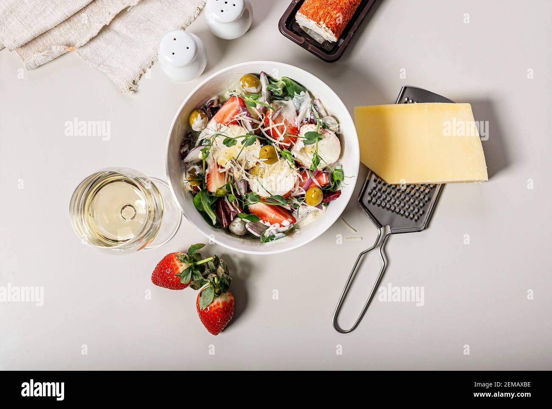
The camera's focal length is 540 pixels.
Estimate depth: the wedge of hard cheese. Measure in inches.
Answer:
Roughly 19.5 in
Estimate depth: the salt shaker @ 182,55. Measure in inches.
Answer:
Roughly 19.0 in
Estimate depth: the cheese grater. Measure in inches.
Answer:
Roughly 20.2 in
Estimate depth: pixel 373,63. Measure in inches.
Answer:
Roughly 20.8 in
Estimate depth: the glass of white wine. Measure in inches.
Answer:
Roughly 18.9 in
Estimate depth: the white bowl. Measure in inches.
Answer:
Roughly 18.3 in
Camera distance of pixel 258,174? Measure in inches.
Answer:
Roughly 17.8 in
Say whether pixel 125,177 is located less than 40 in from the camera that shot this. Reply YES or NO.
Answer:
YES
